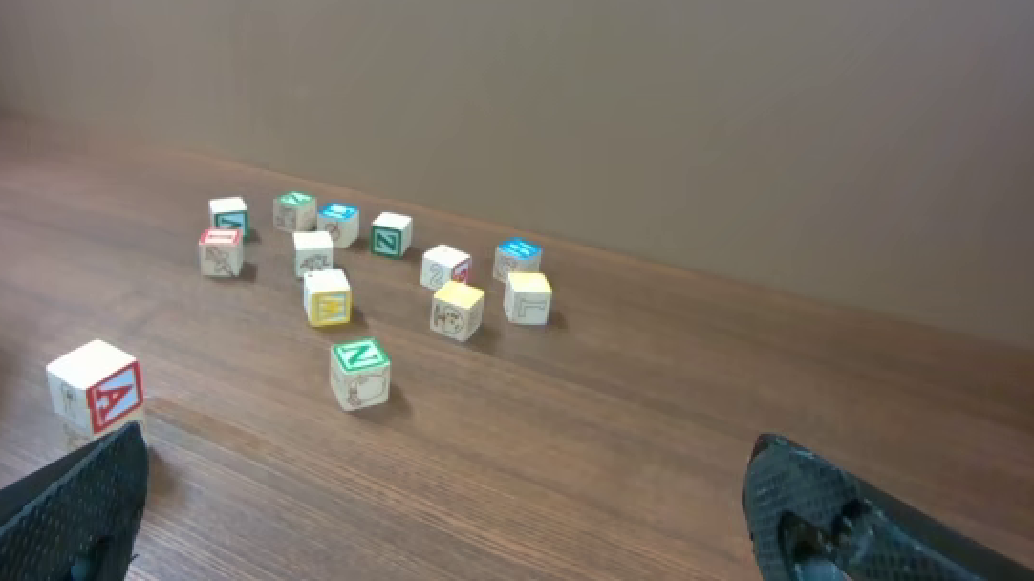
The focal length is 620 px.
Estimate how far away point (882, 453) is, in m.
0.384
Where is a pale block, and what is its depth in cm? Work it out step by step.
Location: (446, 262)
Edges: (424, 265), (469, 271)
Apparent size = √((469 - 424)² + (271 - 265)²) = 45 px
True size ≈ 3.8 cm
Distance from the camera = focal length · true size / apparent size = 620 · 3.8 / 45 = 52.4 cm
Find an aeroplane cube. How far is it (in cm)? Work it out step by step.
Location: (358, 358)
Edges: (360, 341), (360, 408)
Apparent size = 408 - 341 = 67 px
True size ≈ 4.0 cm
Distance from the camera = focal length · true size / apparent size = 620 · 4.0 / 67 = 37.0 cm
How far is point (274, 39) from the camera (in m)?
0.691
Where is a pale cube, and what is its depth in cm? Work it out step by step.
Location: (327, 287)
Edges: (327, 270), (327, 323)
Apparent size = 323 - 270 = 53 px
True size ≈ 4.0 cm
Distance from the camera = focal length · true size / apparent size = 620 · 4.0 / 53 = 46.8 cm
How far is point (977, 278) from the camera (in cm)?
51.5
